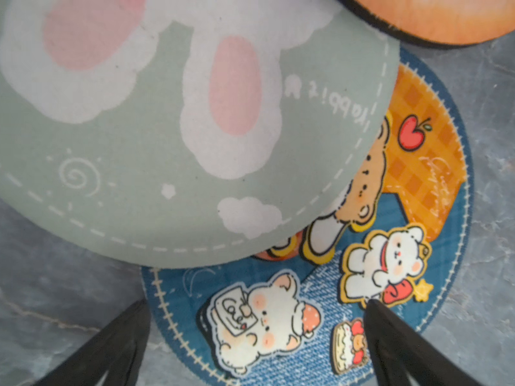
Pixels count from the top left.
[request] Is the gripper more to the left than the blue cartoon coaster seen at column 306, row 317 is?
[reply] Yes.
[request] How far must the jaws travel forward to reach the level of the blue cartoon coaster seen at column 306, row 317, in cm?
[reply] Along the tool axis, the blue cartoon coaster seen at column 306, row 317 sits beyond the tool tip by 1.2cm.
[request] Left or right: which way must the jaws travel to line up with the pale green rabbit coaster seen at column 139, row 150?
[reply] The pale green rabbit coaster seen at column 139, row 150 is positioned to the gripper's left.
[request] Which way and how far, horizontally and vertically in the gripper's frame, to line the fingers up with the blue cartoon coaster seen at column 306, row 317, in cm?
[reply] To line the gripper up with the blue cartoon coaster seen at column 306, row 317 in its own frame, it should move 3.0cm right and 2.0cm down.
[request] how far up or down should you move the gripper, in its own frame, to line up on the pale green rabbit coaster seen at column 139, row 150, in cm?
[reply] The up/down move of the end effector in its own frame that lines it up with the pale green rabbit coaster seen at column 139, row 150 is 6.3cm up.
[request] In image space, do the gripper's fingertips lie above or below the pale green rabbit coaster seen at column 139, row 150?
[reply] In the picture, the gripper's fingertips are below the pale green rabbit coaster seen at column 139, row 150.
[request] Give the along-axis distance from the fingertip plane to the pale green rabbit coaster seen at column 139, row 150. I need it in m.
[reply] The approach-axis offset between the TCP and the pale green rabbit coaster seen at column 139, row 150 is 0.020m.
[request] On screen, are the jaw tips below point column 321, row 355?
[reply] No.
